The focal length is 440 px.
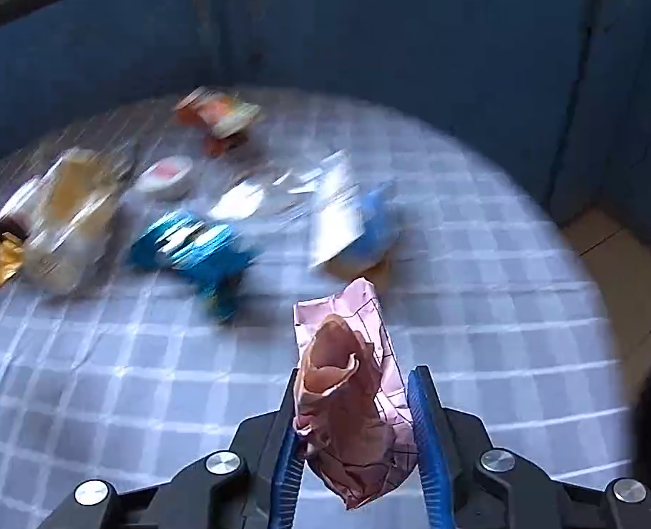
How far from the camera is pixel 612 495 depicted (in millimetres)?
59

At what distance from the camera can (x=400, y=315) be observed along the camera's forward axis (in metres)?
0.212

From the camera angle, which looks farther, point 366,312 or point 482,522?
point 366,312

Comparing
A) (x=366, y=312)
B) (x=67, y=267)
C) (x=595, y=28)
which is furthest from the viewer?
(x=595, y=28)

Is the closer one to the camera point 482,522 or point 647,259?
point 482,522

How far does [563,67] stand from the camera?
73.4 centimetres

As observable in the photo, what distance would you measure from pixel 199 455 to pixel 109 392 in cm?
5.8

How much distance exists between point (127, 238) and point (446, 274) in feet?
0.652

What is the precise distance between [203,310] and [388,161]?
0.566 ft

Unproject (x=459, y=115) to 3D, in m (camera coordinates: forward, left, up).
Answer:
(0.694, -0.225, 0.256)

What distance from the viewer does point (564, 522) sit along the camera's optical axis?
0.058m

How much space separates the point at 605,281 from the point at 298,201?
1.056 metres

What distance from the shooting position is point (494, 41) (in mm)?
622

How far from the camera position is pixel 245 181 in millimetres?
300

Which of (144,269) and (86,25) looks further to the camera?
(86,25)

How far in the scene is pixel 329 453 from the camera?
0.093m

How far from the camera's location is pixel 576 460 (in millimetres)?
149

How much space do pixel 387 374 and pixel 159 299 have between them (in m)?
0.159

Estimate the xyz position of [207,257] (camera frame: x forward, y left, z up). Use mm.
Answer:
(200, 55, 3)

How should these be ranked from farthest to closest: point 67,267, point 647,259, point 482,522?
point 647,259
point 67,267
point 482,522

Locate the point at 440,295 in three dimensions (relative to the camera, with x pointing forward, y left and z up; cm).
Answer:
(21.9, -5.8, -1.6)

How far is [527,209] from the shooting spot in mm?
264

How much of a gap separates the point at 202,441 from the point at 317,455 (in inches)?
3.79
